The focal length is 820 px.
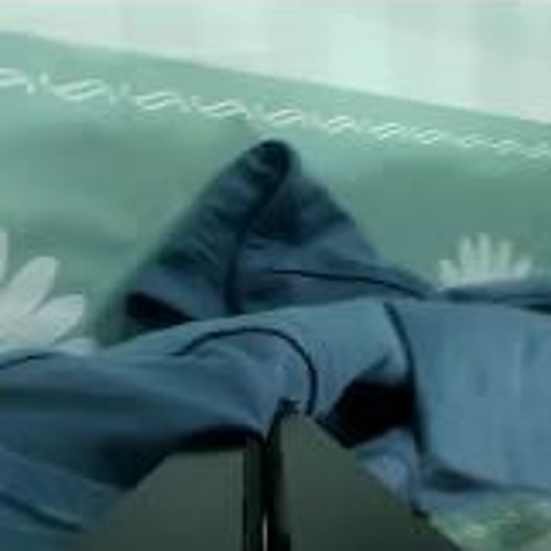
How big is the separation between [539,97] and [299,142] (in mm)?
207

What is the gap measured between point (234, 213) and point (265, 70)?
0.074 metres

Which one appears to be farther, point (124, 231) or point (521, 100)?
point (521, 100)

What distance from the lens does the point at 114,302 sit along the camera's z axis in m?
0.337

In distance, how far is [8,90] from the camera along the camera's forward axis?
0.315 m

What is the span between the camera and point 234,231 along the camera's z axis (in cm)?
37.1

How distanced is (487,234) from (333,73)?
5.66 inches

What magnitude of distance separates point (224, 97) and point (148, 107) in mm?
40

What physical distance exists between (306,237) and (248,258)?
36mm

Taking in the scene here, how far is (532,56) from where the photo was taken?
1.727ft

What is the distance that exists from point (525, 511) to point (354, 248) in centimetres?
19.6

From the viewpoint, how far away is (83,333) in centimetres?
32.7

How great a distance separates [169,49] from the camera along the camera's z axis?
36.0 centimetres

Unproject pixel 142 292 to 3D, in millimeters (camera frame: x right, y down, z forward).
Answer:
(-55, 7, 342)

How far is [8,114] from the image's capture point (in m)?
0.314

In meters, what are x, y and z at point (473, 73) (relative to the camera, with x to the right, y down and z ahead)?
(0.117, -0.119, 0.490)

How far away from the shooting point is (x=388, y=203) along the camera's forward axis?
1.444ft

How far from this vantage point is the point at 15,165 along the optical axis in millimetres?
314

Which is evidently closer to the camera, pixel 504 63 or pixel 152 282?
pixel 152 282

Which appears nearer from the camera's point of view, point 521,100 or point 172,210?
point 172,210

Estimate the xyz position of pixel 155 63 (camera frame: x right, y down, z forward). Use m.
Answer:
(-0.051, -0.091, 0.355)
